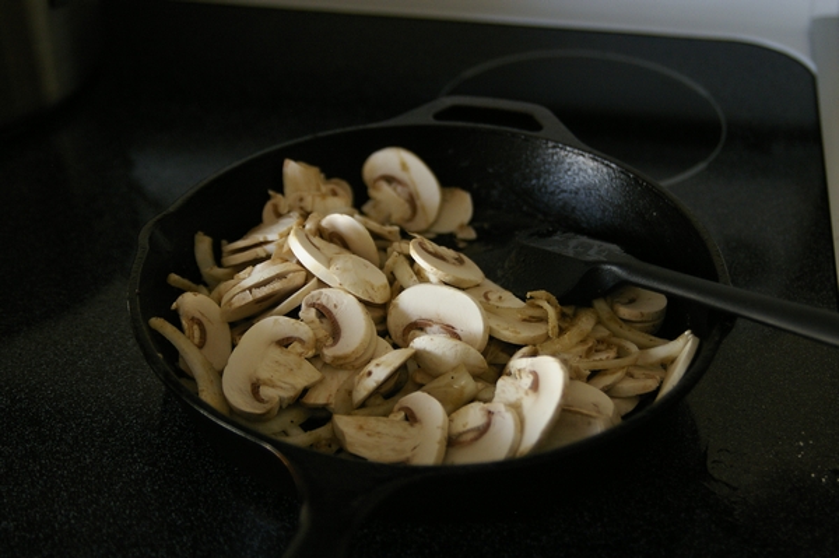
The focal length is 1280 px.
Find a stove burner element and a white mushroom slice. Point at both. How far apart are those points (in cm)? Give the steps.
Stove burner element: pixel (613, 106), depth ≈ 90.1 cm
White mushroom slice: pixel (397, 432), depth ≈ 59.2 cm
Gap in the image plane ≈ 24.1 cm
Depth gap = 90.1 - 59.2 = 30.9 cm
Distance = √(gap in the image plane² + depth gap²) = √(24.1² + 30.9²) = 39.2 cm
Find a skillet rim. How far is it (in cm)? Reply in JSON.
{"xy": [414, 471], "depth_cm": 53.9}
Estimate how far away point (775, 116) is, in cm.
88.7
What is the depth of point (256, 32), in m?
0.982
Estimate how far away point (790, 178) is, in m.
0.831
